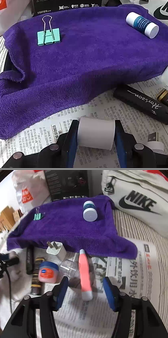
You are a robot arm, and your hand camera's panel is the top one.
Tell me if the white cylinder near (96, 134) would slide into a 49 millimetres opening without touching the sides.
Yep.
